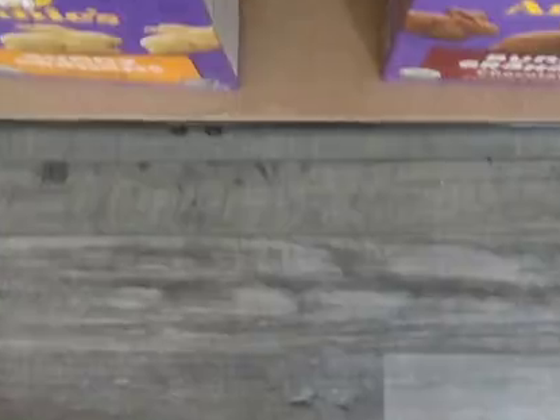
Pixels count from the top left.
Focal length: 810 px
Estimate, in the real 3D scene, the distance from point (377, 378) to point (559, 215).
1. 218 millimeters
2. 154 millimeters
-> 2
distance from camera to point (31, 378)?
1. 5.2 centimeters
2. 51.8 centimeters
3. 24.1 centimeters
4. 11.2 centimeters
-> 2
